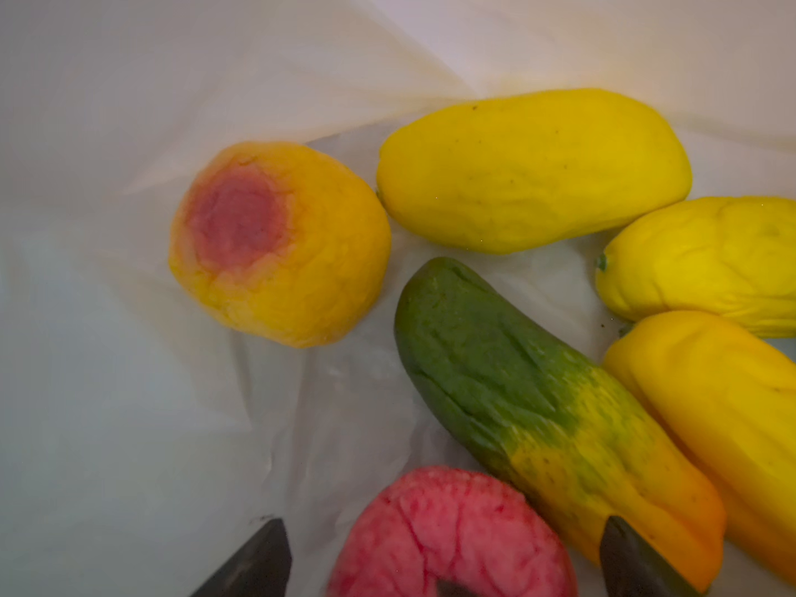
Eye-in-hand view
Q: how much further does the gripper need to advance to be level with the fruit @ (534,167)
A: 0.08 metres.
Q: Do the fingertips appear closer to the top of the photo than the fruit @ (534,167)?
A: No.
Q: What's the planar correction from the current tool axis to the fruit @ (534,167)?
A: 0.03 metres to the right and 0.07 metres up.
